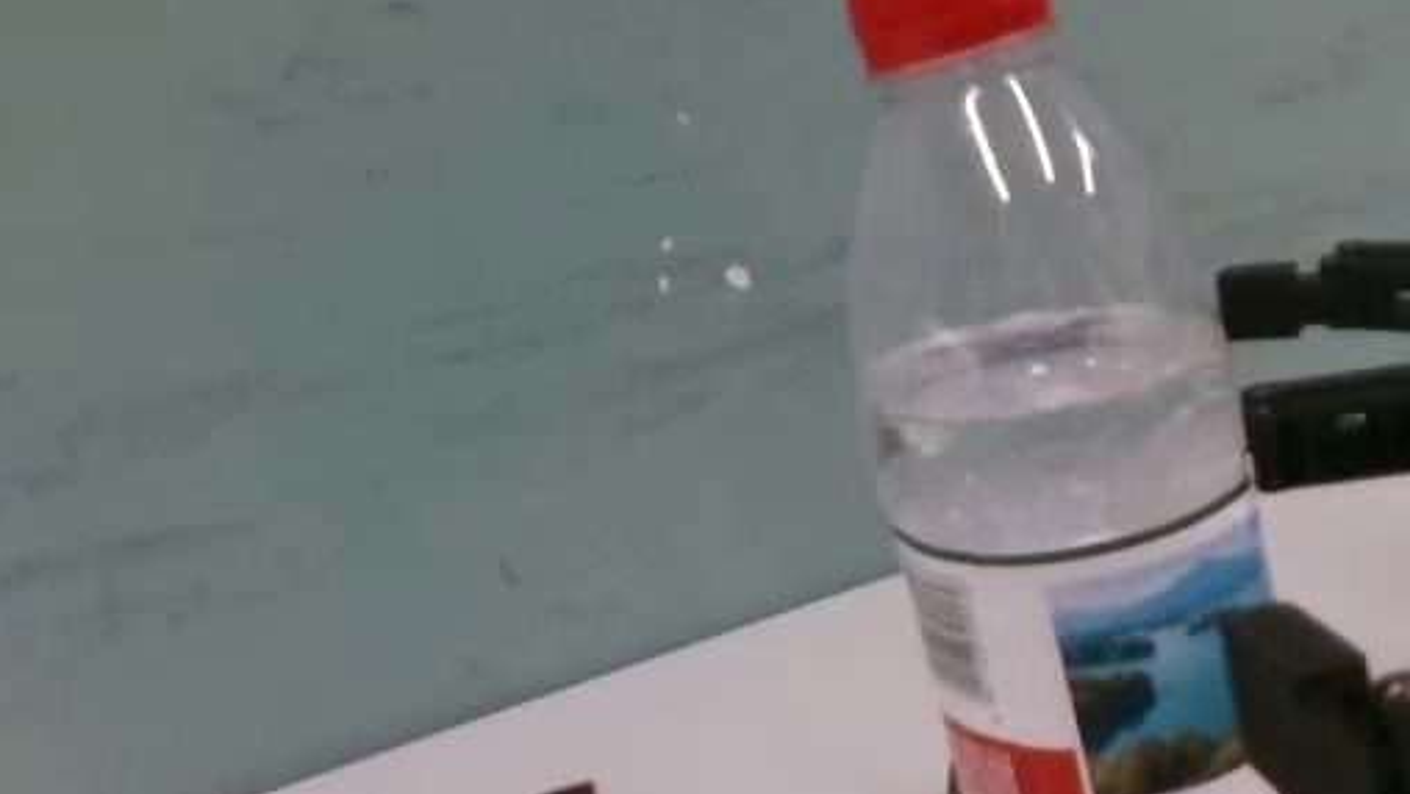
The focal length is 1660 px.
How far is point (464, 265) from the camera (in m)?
0.557
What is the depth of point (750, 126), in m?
0.568
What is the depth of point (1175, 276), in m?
0.284
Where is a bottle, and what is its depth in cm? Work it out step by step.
Position in the image: (1050, 401)
Edges: (869, 434), (1224, 370)
Size in the image = sqrt((1224 - 869)**2 + (434 - 370)**2) = 361 px
Real size ~ 6.0 cm
Distance = focal length * real size / size in the image = 1660 * 6.0 / 361 = 27.6 cm
